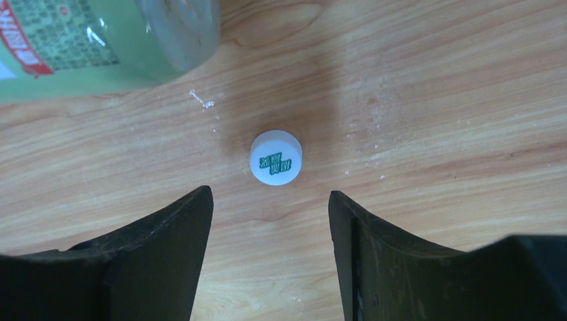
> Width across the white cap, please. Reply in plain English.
The white cap: about 2.8 cm.
